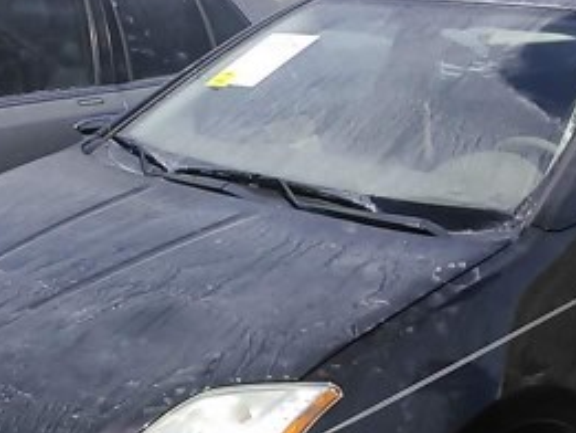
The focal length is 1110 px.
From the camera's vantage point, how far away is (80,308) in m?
2.48

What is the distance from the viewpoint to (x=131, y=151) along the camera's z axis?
349 centimetres

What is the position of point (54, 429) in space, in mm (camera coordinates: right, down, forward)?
(-442, 405, 2140)

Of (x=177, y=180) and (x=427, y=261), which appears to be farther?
(x=177, y=180)

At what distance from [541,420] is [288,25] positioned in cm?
183

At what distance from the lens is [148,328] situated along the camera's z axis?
236 centimetres

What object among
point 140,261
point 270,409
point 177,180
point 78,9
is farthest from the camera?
point 78,9

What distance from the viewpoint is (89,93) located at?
520 cm

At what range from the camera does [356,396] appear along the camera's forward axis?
2.16 metres

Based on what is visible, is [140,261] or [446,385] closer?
[446,385]

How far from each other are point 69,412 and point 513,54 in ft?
5.47

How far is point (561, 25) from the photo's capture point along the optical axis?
3.16 m

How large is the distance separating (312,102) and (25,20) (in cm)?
222

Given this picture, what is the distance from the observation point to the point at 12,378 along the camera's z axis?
227 centimetres

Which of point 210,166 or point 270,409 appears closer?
point 270,409

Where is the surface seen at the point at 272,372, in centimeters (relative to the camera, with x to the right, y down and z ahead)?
(-3, 30, 218)

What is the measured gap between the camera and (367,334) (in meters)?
2.25

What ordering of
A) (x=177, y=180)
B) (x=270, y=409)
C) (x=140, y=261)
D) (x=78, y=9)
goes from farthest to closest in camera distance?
1. (x=78, y=9)
2. (x=177, y=180)
3. (x=140, y=261)
4. (x=270, y=409)

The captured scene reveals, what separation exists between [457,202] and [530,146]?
0.26m

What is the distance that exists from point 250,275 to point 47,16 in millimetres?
3035

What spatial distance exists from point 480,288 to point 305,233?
1.61ft

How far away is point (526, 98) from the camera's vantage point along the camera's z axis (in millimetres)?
2982

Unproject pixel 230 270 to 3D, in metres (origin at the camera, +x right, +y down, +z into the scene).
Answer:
(-0.13, 0.12, 2.55)
